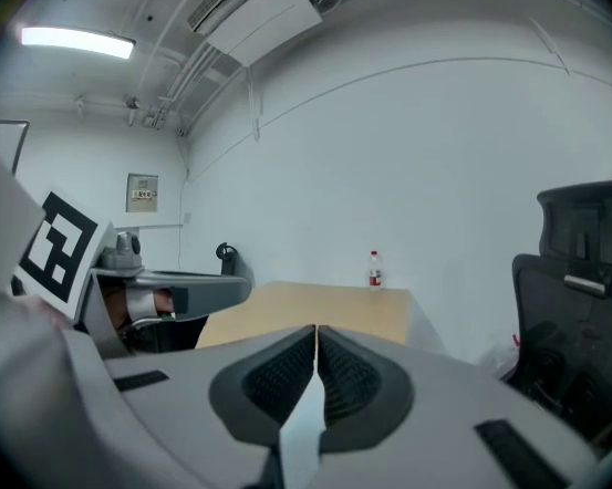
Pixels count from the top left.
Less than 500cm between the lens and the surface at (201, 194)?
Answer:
Yes
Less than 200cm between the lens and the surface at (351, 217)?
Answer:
Yes
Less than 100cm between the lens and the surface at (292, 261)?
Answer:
No
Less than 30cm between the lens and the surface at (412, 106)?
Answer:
No
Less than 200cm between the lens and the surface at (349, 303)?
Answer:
Yes
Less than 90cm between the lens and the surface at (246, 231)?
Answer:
No
